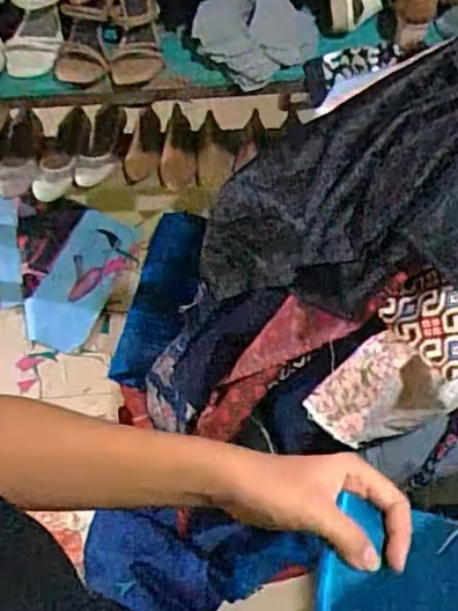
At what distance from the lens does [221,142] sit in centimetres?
164.5

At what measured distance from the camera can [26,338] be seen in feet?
5.300

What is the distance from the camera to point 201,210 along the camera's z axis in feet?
5.777

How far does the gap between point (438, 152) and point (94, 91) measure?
0.687 m

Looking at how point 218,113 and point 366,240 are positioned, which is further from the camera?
point 218,113

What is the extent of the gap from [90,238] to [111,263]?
0.107 meters

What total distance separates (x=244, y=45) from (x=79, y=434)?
0.904 metres

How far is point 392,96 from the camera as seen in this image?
2.524ft

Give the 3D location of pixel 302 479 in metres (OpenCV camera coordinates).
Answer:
(0.045, 0.107, 0.403)

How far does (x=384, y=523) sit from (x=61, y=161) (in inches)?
52.47

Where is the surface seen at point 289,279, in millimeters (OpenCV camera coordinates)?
(73, -31, 801)

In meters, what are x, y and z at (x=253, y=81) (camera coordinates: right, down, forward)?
(0.042, -0.375, 1.135)

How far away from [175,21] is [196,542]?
3.119 ft

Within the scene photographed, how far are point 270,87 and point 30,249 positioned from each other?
33.19 inches

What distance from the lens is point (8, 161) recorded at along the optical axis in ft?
5.003

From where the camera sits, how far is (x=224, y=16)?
3.813 feet

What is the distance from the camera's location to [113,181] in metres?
1.610

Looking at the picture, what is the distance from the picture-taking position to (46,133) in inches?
66.04

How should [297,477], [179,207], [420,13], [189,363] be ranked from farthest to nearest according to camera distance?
[179,207]
[420,13]
[189,363]
[297,477]

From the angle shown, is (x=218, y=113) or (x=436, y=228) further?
(x=218, y=113)

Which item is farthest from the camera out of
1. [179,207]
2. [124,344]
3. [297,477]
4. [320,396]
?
[179,207]

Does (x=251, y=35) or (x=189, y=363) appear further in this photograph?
(x=251, y=35)

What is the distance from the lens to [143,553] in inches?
47.16
